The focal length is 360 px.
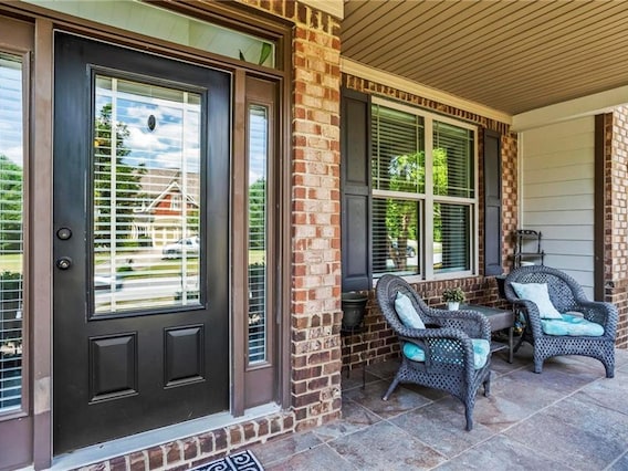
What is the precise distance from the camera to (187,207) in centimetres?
206

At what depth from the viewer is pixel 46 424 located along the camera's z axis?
1623 millimetres

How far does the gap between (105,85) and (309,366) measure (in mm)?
2001

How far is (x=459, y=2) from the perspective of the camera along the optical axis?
254 centimetres

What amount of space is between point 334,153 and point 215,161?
79 cm

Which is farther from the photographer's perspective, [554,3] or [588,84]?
[588,84]

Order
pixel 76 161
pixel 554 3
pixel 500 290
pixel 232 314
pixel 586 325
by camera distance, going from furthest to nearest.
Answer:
pixel 500 290, pixel 586 325, pixel 554 3, pixel 232 314, pixel 76 161

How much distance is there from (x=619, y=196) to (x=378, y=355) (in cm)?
372

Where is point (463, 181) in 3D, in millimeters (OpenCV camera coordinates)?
(1878, -675, 4549)

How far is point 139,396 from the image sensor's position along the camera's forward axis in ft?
6.24

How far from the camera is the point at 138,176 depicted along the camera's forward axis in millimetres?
1929

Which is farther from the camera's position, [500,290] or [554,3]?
[500,290]

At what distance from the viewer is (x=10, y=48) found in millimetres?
1588

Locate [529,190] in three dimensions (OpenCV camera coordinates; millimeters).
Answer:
(2991, -624, 5077)

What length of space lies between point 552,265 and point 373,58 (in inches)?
145

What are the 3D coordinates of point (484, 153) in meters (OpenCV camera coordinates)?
(2.15, -1.04, 4.57)

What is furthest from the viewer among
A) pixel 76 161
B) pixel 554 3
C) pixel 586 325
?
pixel 586 325

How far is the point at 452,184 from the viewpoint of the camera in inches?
174

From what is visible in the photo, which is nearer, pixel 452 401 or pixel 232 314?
pixel 232 314

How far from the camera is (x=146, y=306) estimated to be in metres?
1.95

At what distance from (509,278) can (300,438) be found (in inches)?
116

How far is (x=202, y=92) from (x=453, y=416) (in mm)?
2692

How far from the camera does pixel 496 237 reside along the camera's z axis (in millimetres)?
4732
